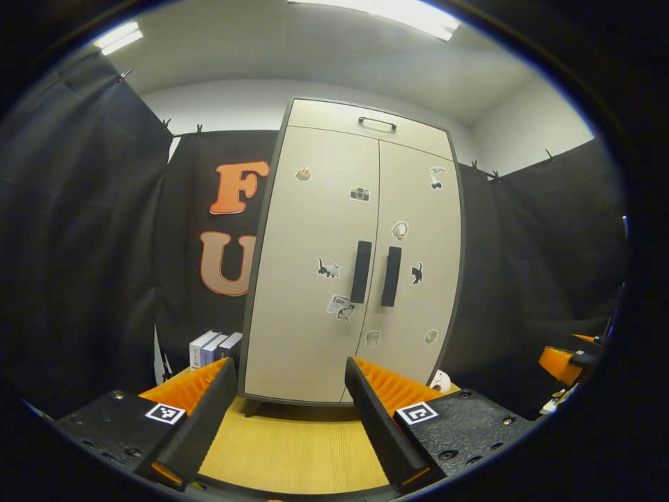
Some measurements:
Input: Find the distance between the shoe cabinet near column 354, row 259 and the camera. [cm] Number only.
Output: 50.0
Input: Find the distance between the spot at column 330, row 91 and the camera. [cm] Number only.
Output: 129.8
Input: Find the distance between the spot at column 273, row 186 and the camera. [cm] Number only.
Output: 49.2
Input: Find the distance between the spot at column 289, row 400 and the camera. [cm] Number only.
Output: 46.0
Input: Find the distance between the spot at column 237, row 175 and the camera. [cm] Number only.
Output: 98.8
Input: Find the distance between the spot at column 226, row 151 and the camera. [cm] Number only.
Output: 99.3
